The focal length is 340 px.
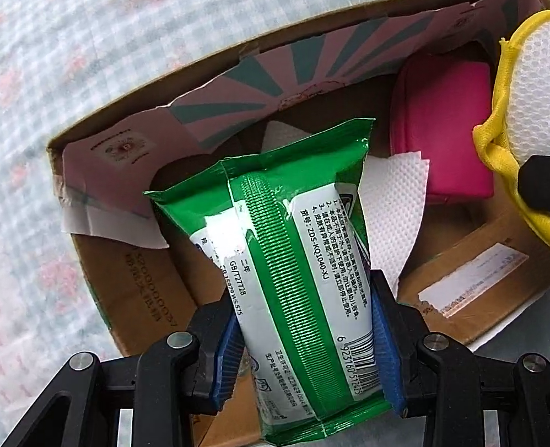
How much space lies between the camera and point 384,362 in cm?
8.2

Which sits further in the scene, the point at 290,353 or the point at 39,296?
the point at 39,296

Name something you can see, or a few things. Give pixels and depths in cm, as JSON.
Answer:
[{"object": "pink pouch", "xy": [447, 124], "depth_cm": 18.8}, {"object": "open cardboard box", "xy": [133, 289], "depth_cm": 16.6}, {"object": "green wet-wipe pack", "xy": [294, 272], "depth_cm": 9.2}]

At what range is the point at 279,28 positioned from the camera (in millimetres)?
132

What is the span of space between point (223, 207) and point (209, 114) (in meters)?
0.098

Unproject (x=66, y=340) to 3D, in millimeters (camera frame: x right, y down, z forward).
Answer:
(-182, 104, 243)

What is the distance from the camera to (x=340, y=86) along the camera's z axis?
0.212 meters

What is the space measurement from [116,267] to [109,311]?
26 millimetres

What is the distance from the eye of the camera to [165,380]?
67 millimetres

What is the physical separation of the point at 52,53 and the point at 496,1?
1.174 ft

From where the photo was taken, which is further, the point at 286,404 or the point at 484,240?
the point at 484,240

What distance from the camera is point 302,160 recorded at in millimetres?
103

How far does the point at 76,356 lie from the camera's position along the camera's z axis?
72mm

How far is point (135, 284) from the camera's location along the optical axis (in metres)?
0.171

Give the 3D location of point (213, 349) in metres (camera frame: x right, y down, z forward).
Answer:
(-0.016, 0.031, 0.080)

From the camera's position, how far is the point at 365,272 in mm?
98

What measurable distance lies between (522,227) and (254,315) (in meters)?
0.193

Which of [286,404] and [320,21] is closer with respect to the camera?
[286,404]
